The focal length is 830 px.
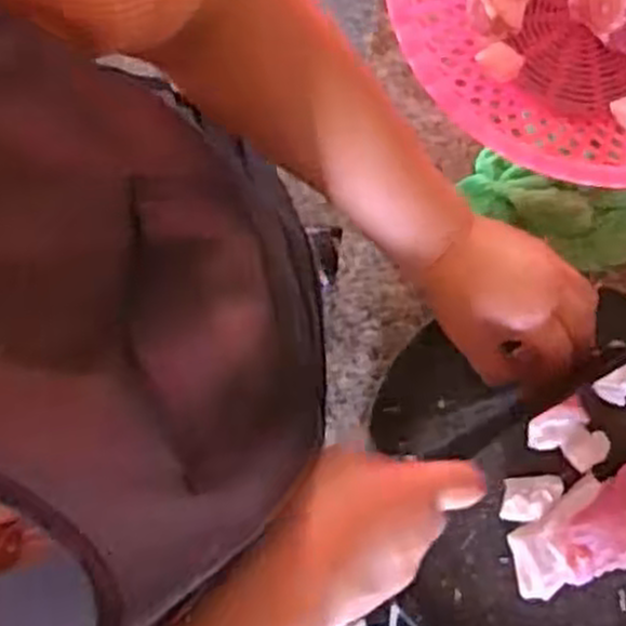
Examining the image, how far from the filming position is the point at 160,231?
1.057ft

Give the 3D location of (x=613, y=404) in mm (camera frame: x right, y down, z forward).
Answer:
(204, 63, 561)

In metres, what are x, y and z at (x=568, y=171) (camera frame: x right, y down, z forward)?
(0.164, -0.089, 0.514)

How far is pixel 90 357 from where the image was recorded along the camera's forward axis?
0.29 metres

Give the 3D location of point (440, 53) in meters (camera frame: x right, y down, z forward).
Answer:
(0.091, -0.186, 0.575)

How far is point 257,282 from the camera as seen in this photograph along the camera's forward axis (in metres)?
0.40

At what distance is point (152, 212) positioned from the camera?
0.32 metres

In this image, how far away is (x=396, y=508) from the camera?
0.46 meters

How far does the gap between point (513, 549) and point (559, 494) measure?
47mm

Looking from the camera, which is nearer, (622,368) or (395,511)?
(395,511)

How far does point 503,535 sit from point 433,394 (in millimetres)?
103

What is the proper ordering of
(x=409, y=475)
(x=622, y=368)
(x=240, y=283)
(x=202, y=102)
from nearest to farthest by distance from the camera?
(x=240, y=283) → (x=202, y=102) → (x=409, y=475) → (x=622, y=368)

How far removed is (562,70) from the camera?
606 millimetres

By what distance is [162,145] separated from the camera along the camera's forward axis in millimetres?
347

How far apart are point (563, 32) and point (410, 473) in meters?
0.36

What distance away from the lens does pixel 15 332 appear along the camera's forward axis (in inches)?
10.35

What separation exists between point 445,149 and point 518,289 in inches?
6.67

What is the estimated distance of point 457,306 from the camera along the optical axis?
0.52 meters

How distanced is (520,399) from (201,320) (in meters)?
0.30

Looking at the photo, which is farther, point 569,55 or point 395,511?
point 569,55

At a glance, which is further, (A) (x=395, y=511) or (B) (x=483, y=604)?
(B) (x=483, y=604)

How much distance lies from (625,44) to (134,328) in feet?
1.49

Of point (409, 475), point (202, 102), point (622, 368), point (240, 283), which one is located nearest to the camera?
point (240, 283)
